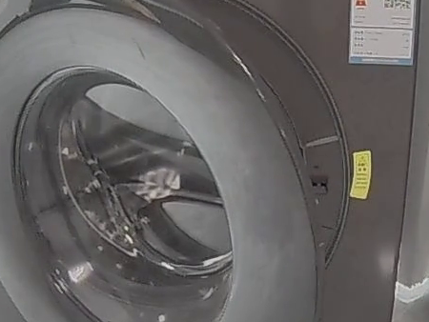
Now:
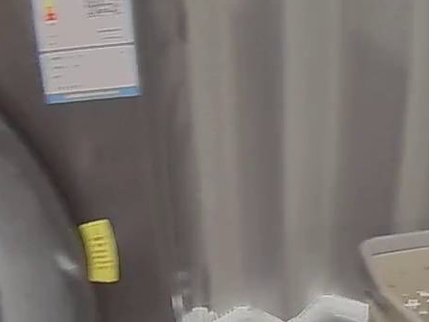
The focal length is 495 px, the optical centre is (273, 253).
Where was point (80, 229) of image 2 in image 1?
[352, 156]
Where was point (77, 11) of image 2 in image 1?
[379, 2]
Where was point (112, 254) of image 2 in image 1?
[369, 178]
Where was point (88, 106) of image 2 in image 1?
[375, 68]
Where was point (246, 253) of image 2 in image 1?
hidden
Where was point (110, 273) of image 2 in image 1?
[363, 192]
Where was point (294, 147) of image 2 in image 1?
out of view
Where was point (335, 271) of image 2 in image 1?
out of view
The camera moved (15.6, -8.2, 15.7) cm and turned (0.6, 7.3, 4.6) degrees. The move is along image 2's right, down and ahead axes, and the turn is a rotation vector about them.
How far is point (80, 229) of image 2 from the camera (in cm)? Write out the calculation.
Match in image 1: (352, 156)
Lens distortion: too large to triangulate
Depth ~ 36.8 cm
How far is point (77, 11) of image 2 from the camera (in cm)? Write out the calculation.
Match in image 1: (379, 2)
Lens distortion: too large to triangulate
Depth ~ 29.7 cm
